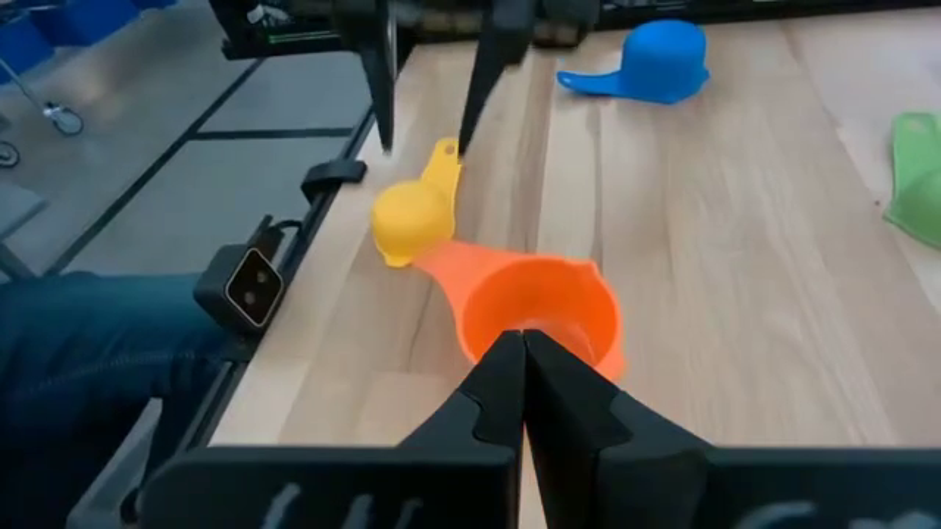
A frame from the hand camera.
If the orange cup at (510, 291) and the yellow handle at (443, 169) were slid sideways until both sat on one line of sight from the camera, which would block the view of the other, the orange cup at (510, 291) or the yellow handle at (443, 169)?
the orange cup
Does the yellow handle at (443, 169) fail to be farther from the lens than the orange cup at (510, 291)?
no
